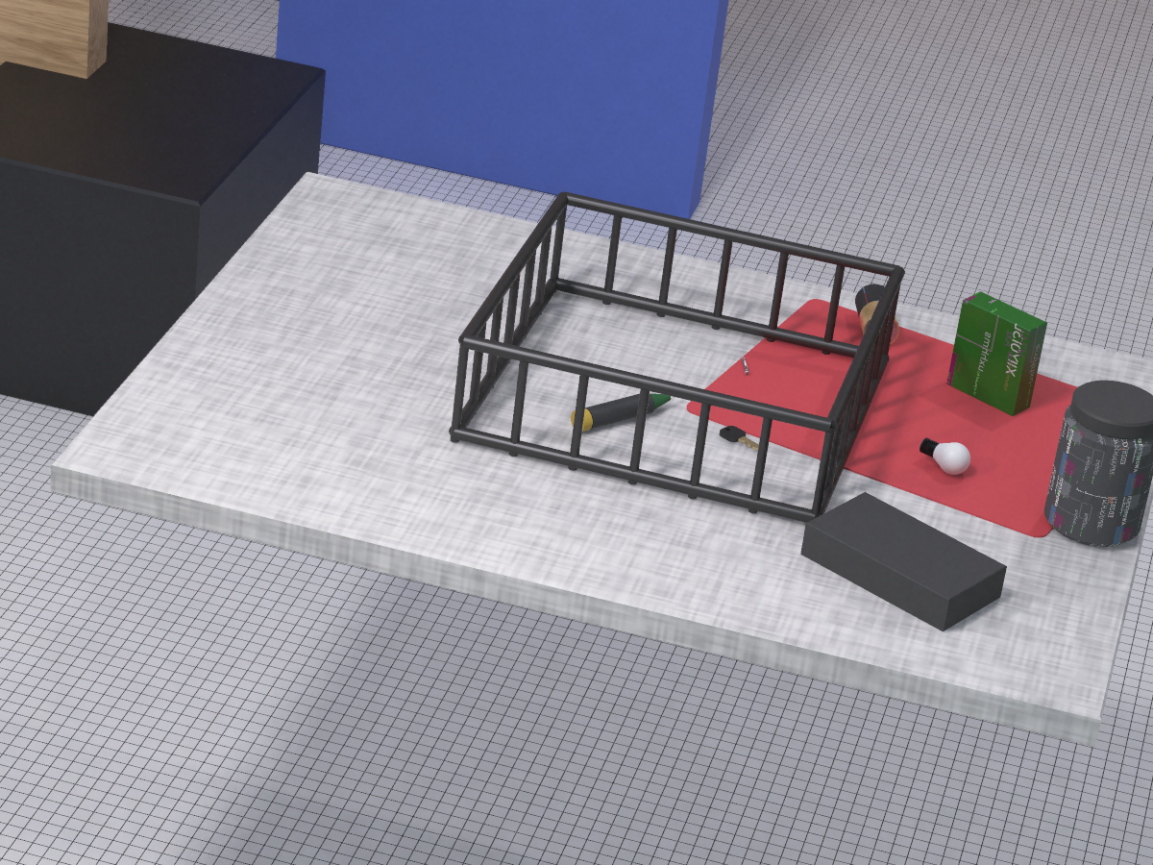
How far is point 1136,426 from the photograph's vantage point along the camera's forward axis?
2.541 m

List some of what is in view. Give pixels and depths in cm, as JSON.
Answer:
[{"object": "bulb", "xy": [947, 456], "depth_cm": 266.0}, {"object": "key", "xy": [737, 436], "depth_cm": 268.4}]

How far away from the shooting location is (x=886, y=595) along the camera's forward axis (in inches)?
98.09

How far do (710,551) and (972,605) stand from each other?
0.212 metres

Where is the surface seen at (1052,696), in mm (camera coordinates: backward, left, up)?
(-2404, -360, -200)

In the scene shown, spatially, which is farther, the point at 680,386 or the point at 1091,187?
the point at 1091,187

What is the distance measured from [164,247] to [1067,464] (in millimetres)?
1485

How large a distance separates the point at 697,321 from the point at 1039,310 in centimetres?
165.9

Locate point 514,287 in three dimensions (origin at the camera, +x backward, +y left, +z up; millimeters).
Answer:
(-2720, 53, 124)

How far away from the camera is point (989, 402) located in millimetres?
2788

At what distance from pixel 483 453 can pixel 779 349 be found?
34.7cm

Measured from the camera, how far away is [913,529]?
2.535m

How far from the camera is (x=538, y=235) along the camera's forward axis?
9.048 ft

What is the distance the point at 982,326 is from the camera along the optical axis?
276.6cm

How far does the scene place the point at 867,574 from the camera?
249.8cm

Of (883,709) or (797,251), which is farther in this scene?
(883,709)

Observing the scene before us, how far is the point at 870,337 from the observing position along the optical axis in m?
2.660

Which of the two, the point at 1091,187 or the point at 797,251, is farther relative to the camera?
the point at 1091,187
